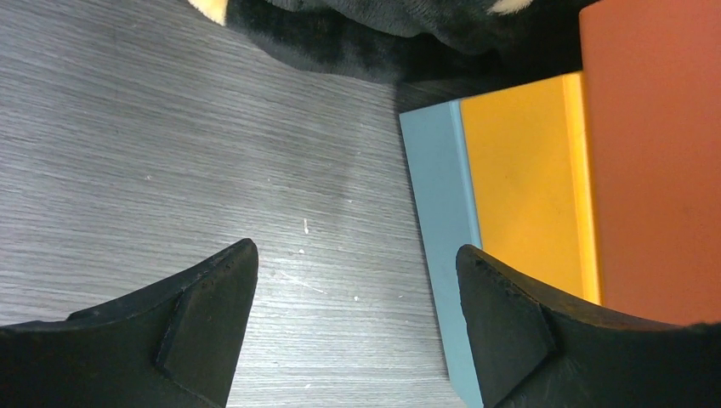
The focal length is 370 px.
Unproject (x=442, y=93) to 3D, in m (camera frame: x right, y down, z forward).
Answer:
(0.062, -0.085, 0.276)

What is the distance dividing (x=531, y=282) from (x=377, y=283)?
0.608ft

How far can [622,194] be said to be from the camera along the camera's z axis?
12.5 centimetres

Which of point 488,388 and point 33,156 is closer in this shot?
point 488,388

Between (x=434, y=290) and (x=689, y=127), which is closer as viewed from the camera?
(x=689, y=127)

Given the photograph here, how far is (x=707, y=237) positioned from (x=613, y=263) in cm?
3.3

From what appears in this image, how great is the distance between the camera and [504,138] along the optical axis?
168 mm

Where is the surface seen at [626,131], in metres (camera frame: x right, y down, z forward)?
(0.086, -0.024, 0.118)

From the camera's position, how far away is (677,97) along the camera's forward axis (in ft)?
0.339

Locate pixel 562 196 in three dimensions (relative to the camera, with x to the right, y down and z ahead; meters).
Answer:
(0.080, -0.004, 0.145)

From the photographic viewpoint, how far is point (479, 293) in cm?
11.9

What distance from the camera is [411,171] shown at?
262 mm

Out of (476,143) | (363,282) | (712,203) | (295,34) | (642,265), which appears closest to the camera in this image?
(712,203)

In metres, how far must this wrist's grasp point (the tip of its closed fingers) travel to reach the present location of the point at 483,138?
0.089

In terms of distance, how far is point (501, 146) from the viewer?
0.172 metres

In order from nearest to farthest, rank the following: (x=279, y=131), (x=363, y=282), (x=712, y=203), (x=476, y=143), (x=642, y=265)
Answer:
(x=712, y=203), (x=642, y=265), (x=476, y=143), (x=279, y=131), (x=363, y=282)

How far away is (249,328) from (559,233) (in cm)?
19.8

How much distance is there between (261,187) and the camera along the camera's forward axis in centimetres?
24.0

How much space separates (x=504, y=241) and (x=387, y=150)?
0.112 m

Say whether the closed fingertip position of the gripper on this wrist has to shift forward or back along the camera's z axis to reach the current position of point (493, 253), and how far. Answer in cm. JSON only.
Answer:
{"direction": "forward", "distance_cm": 5.1}

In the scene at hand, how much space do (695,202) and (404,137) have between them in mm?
174

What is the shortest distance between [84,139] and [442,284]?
246 mm

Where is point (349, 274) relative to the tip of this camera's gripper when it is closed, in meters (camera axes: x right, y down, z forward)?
(-0.006, 0.032, 0.119)

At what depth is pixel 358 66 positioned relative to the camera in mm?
236

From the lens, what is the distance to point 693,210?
108mm

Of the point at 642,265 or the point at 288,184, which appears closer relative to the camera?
the point at 642,265

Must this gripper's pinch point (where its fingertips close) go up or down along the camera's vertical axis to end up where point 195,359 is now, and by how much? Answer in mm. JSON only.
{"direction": "down", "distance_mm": 21}
